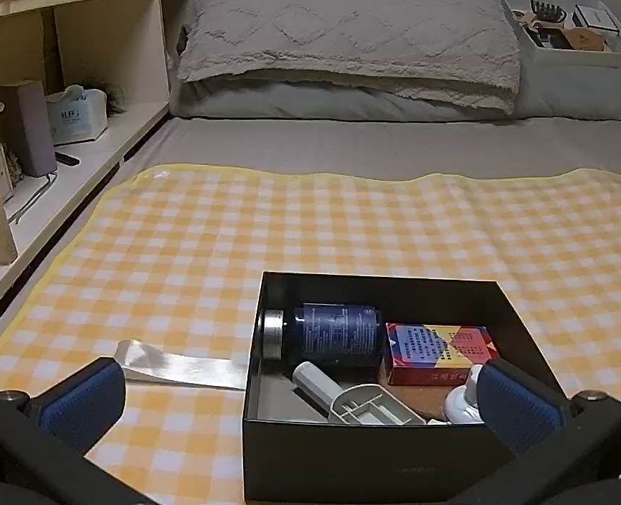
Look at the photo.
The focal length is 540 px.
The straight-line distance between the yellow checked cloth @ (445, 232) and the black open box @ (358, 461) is 0.432 m.
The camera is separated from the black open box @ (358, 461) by 0.286 m.
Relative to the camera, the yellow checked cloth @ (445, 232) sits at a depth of 0.668 m.
